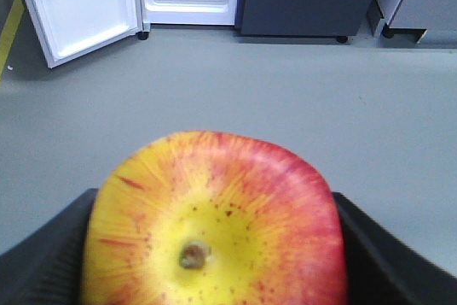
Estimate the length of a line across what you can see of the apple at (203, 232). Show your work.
Physical span: about 5.8 cm
Endpoints: (88, 232), (340, 232)
Apparent span = 340 - 88 = 252 px
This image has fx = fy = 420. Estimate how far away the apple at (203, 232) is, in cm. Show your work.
Depth = focal length * physical span / apparent span = 420 * 5.8 / 252 = 9.7 cm
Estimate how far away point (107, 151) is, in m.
1.336
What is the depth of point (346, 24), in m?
1.640
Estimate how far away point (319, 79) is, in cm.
159.1
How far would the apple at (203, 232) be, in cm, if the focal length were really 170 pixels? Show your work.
Depth = focal length * physical span / apparent span = 170 * 5.8 / 252 = 3.9 cm
